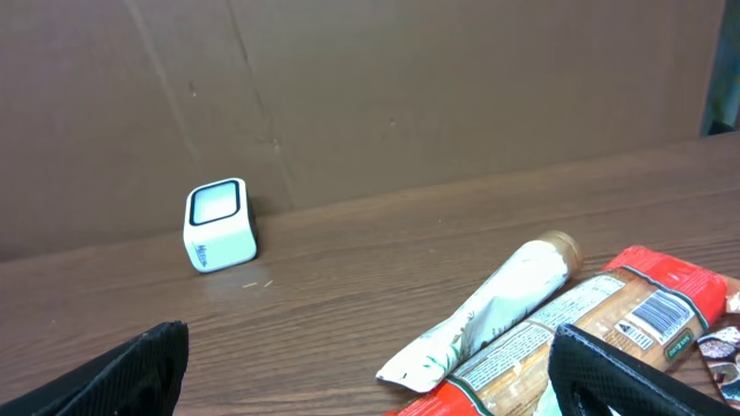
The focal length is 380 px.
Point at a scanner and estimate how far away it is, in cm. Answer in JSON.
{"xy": [220, 225], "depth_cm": 50.3}
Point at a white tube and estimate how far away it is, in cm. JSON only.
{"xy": [486, 318], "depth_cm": 28.9}
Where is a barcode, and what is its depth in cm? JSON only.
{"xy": [659, 314], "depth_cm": 27.0}
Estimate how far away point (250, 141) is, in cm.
61.1
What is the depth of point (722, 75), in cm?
54.4
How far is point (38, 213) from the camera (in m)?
0.689
